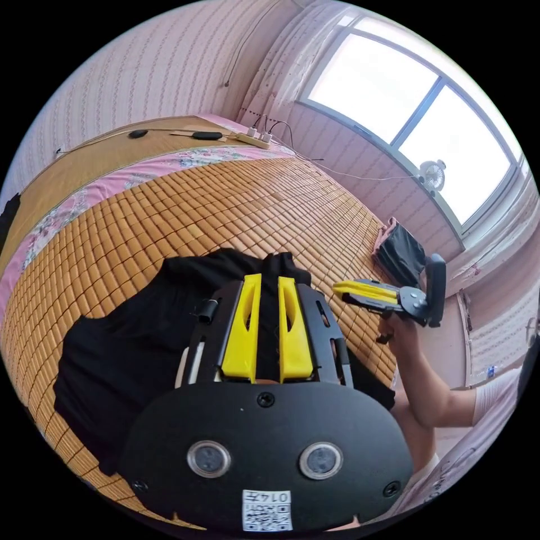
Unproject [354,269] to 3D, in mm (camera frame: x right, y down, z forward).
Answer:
(256, -19, 462)

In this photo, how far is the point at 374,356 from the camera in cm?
32.7

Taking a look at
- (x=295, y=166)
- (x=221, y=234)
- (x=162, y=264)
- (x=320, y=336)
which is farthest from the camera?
(x=295, y=166)

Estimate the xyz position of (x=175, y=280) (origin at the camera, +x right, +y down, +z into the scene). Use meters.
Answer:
(-0.169, 0.009, 0.249)

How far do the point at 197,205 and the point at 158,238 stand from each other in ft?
0.45

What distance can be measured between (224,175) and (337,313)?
0.55m

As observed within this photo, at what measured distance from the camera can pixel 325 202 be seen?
62.4cm

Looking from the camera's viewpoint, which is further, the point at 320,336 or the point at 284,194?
the point at 284,194

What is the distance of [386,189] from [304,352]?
62.31 inches

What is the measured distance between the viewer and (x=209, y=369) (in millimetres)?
59

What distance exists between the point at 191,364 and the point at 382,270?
0.66m

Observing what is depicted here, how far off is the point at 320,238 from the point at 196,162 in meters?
0.53

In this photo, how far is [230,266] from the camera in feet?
0.94

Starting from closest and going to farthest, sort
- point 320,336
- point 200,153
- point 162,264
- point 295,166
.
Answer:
point 320,336, point 162,264, point 200,153, point 295,166

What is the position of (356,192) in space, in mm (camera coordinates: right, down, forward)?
(772, -760, 1220)

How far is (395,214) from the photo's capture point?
111.0cm

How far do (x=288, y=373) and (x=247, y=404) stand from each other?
0.02 metres

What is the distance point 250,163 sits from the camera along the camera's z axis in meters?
0.57

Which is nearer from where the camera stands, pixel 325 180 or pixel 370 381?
pixel 370 381

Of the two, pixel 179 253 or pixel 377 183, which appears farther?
pixel 377 183

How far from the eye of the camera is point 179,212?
32.8cm

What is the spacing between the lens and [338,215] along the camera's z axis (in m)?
0.61

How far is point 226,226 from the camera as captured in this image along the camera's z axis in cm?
36.0
